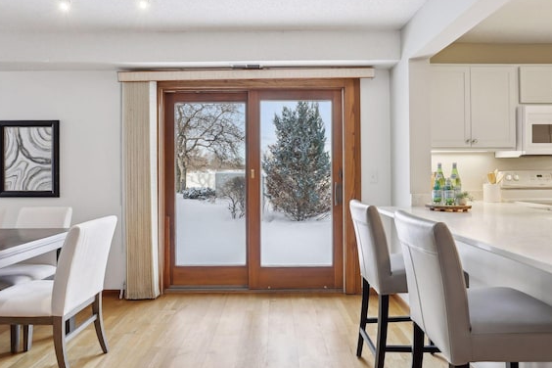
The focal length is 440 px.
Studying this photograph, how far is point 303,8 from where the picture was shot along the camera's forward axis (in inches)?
128

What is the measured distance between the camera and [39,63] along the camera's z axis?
3816 millimetres

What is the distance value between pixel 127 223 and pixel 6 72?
6.08 feet

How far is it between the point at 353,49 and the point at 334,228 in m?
1.65

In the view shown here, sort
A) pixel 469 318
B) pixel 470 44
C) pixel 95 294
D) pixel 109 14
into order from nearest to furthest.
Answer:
pixel 469 318
pixel 95 294
pixel 109 14
pixel 470 44

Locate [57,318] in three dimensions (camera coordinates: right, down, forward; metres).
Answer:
(-1.10, 0.68, 2.19)

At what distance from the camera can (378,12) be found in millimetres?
3357

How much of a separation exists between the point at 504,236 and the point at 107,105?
3.55m

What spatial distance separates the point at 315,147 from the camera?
4227 mm

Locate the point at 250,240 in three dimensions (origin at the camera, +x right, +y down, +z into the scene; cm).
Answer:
(-25, 54, 419)

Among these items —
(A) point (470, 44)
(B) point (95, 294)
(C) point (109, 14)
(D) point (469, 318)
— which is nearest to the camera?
(D) point (469, 318)

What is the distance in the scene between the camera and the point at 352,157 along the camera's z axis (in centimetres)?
411

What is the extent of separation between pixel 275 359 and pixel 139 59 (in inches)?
106

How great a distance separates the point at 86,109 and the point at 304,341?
288 cm

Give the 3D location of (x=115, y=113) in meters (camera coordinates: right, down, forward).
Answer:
(-1.51, -0.67, 4.09)

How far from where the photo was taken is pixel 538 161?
4.26 m

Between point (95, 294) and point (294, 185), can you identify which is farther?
point (294, 185)

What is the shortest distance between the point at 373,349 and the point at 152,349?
141 cm

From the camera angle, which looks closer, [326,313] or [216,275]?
[326,313]

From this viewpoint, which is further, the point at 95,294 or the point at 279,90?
the point at 279,90

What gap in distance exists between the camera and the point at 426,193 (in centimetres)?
359

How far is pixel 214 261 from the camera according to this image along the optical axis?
4256mm

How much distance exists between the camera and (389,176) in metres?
4.14
